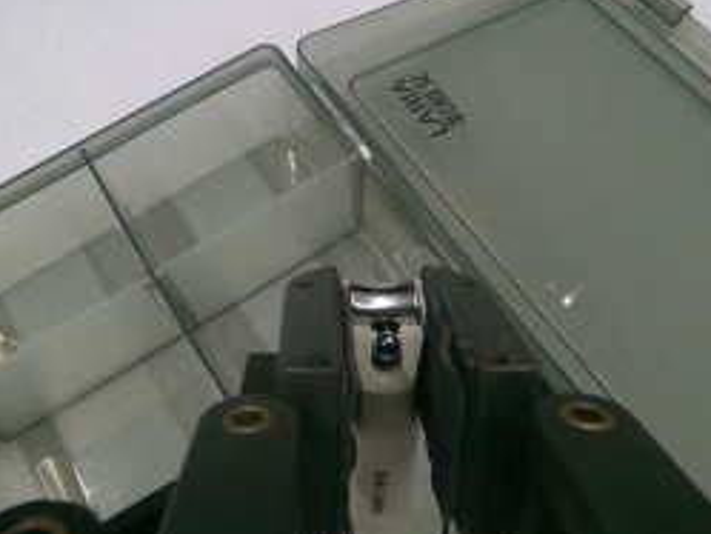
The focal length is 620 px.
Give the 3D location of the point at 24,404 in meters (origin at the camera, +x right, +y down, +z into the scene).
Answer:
(-0.092, 0.038, 0.167)

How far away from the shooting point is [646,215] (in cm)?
20.3

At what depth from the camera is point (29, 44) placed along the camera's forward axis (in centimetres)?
24.3

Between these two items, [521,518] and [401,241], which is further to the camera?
[401,241]

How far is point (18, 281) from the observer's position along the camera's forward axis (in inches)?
7.79

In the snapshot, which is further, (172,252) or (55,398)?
(172,252)

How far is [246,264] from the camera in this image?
179 millimetres

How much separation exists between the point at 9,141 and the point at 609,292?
0.704 ft

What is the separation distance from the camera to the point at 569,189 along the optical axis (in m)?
0.206

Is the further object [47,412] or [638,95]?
[638,95]

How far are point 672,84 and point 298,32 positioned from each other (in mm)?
138

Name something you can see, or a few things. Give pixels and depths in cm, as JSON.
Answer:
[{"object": "nail clipper", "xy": [378, 438], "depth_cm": 9.1}]

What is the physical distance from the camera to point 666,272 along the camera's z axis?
0.195 m

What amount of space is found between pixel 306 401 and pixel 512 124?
16.5 centimetres

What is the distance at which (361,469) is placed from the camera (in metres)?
0.091

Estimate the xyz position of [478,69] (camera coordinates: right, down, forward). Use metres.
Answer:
(0.043, -0.069, 0.221)

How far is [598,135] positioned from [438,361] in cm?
15.6

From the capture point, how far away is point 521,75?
223mm
